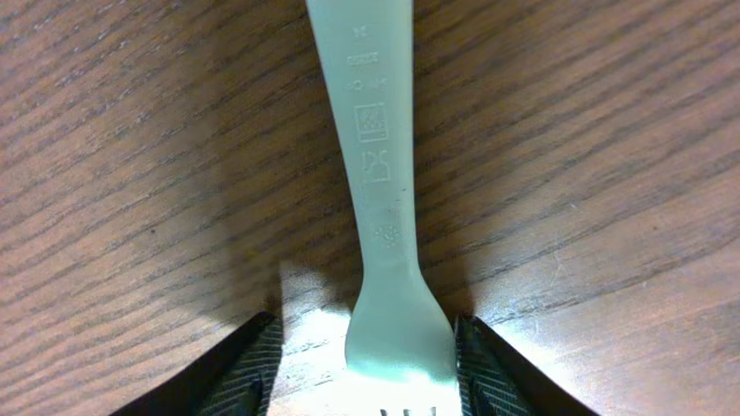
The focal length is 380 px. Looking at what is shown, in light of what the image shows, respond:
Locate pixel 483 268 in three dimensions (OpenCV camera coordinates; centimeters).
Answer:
(2.8, 1.5, 9.0)

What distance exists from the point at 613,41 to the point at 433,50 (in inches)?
1.37

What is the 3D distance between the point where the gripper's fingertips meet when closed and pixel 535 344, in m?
0.04

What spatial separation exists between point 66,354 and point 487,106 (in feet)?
0.42

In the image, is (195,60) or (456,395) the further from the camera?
(456,395)

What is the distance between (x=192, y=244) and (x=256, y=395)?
38mm

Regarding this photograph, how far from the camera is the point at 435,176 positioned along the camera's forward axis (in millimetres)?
82

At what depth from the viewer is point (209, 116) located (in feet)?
0.26

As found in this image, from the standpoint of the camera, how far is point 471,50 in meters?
0.07

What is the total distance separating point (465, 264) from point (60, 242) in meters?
0.10

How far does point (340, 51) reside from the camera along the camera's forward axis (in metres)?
0.07

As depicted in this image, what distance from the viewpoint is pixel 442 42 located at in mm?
73

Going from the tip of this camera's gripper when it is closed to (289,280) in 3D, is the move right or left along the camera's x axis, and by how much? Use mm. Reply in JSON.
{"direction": "left", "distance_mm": 19}

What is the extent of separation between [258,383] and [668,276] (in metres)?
0.10

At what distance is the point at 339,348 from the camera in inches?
3.92

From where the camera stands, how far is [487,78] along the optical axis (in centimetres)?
7.5

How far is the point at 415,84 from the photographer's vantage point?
7.6cm

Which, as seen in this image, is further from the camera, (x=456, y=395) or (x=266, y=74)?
(x=456, y=395)

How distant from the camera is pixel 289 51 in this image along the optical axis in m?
0.07

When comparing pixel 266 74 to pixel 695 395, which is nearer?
pixel 266 74

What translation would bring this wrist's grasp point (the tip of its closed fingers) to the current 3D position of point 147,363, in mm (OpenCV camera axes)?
(-61, 9, 9)

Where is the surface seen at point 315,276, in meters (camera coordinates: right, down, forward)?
(-0.013, 0.017, 0.092)

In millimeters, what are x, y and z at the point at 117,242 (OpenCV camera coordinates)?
(-61, 9, 91)
